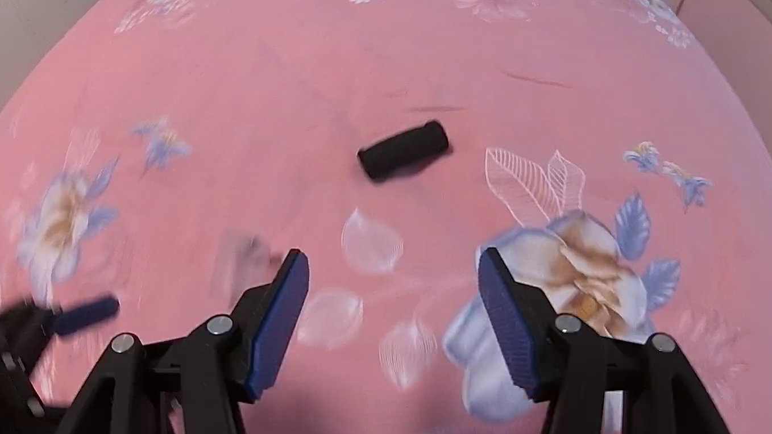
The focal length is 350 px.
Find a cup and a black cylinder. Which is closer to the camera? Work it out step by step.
Cup: pixel (242, 257), depth ~ 28.7 cm
Black cylinder: pixel (403, 151), depth ~ 32.5 cm
Depths: 28.7 < 32.5
Answer: cup
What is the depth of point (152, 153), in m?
0.355
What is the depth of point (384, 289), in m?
0.266
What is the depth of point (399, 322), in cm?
24.9
